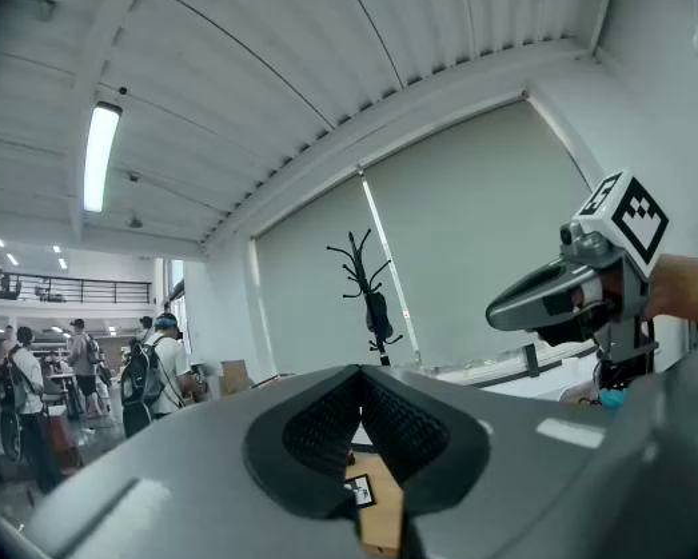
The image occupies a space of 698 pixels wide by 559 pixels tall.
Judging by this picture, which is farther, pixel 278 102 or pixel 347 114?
pixel 347 114

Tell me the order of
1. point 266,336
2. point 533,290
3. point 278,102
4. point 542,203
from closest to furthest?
point 533,290 < point 542,203 < point 278,102 < point 266,336

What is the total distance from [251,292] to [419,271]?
2041 mm

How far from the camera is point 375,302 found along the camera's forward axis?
3.771ft

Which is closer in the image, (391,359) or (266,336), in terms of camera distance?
(391,359)

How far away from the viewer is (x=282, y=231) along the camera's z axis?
2377 mm

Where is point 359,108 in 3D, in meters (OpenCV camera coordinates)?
(0.073, -1.531, 1.465)

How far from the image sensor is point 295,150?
1.797 m

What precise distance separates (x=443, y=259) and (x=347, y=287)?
890mm

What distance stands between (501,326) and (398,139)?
1.906 m

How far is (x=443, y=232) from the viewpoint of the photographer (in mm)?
1467

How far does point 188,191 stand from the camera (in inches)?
72.31

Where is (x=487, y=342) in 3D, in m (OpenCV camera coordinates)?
(1.025, 0.481, 1.277)

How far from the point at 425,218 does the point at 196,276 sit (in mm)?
3868

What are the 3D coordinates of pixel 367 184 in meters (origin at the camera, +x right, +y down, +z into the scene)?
(0.172, -0.915, 1.816)

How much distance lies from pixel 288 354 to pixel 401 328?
1387mm

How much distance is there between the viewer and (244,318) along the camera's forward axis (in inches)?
94.34

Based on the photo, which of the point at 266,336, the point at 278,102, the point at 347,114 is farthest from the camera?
the point at 266,336

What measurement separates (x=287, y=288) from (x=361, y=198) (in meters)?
1.293

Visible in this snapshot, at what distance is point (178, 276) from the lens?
178.90 inches

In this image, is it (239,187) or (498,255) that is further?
(239,187)

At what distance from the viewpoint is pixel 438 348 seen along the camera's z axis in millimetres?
1458

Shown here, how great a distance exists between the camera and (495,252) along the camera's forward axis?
4.168 feet
